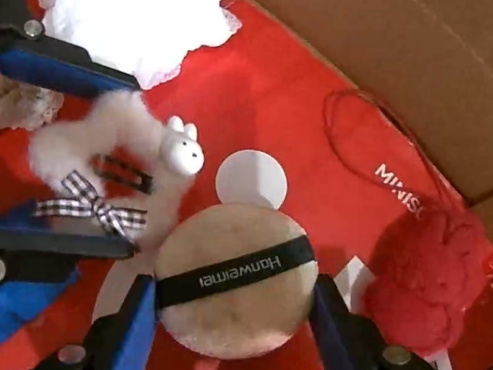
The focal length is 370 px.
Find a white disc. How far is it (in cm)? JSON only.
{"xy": [250, 181], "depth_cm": 16.4}
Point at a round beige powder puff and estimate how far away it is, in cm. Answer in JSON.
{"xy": [232, 284], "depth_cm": 11.3}
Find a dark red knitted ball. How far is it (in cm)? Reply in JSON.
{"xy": [426, 284], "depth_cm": 12.7}
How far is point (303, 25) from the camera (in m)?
0.179
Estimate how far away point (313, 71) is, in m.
0.182
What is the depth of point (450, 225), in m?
0.138
